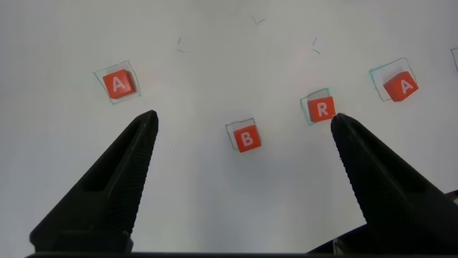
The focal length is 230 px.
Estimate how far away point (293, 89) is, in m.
0.32
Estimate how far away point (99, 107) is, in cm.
31.0
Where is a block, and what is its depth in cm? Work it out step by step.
Position in the image: (401, 86)
Endpoints: (394, 77), (407, 96)
Size in the image = √((407 − 394)² + (96 − 77)²) = 23 px
True size ≈ 3.1 cm
Depth = focal length × true size ÷ size in the image = 230 × 3.1 ÷ 23 = 31.0 cm
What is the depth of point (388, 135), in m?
0.33
